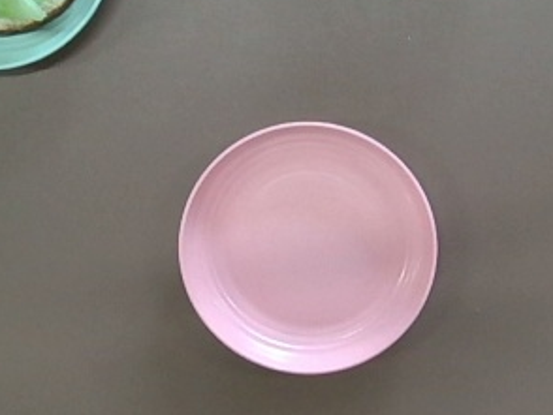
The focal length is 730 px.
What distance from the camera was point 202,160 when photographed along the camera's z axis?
579 mm

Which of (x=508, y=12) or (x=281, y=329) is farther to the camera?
(x=281, y=329)

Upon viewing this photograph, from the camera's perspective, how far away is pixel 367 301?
1.903 feet

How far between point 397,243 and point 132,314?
8.76 inches

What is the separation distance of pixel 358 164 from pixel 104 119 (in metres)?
0.202

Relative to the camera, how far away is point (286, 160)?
22.28 inches

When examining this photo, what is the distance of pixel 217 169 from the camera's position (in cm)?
55.7

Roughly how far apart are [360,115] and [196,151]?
13.1 cm

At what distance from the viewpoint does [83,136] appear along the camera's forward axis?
1.914 feet

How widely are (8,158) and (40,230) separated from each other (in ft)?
0.203

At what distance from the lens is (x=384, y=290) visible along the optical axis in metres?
0.574

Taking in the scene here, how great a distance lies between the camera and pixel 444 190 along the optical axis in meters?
0.567

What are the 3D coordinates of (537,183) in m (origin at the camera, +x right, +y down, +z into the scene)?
(0.205, -0.019, 0.560)

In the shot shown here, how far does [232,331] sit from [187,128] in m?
0.163

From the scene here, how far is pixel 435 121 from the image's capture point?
0.559m

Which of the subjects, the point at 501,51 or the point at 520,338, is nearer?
the point at 501,51

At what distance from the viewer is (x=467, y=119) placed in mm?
557

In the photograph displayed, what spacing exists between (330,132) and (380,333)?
0.531 ft

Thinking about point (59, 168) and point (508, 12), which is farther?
point (59, 168)

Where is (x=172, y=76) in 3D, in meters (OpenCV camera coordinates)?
(-0.080, -0.102, 0.570)

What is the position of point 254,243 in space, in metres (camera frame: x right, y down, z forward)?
(-0.016, 0.028, 0.582)
